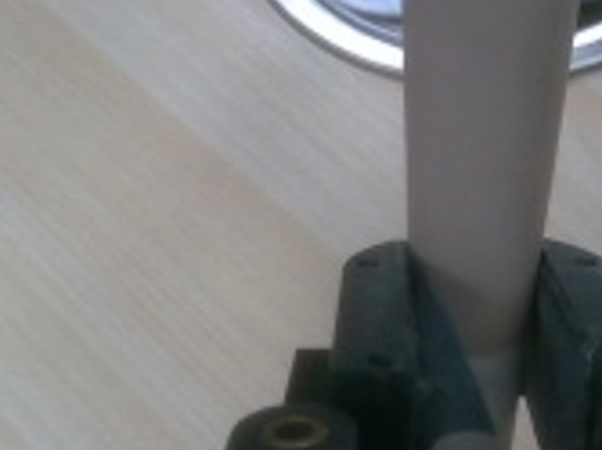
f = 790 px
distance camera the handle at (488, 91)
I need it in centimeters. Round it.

about 7 centimeters

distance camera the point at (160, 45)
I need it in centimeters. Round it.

about 21 centimeters

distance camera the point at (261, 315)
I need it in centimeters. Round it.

about 19 centimeters

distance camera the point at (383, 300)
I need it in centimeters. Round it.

about 9 centimeters

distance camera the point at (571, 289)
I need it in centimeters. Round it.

about 9 centimeters

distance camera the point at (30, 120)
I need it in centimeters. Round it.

about 22 centimeters

